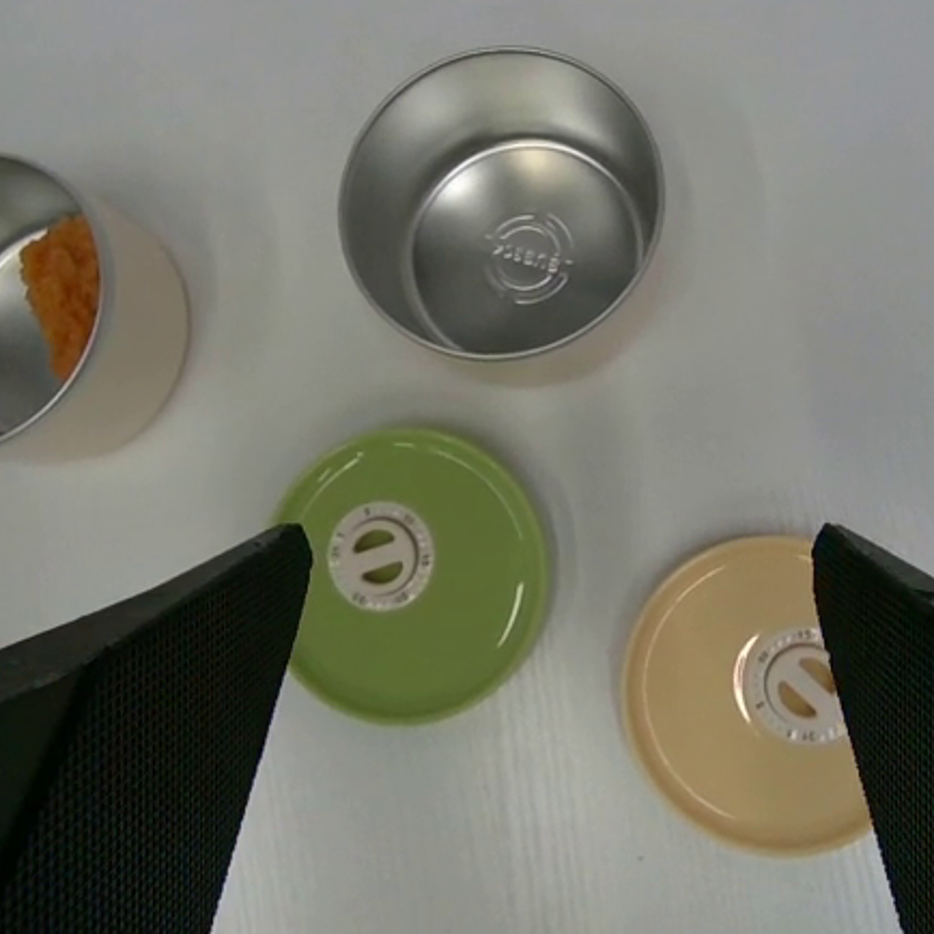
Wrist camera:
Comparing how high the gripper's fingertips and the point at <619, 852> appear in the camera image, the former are higher.
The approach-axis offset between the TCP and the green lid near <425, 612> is 7.5 cm.
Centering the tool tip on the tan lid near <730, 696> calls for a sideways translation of 6.2 cm to the right.
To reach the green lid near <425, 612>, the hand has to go left.
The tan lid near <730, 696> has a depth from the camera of 31.4 cm.
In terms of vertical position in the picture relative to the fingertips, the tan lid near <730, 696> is further down.
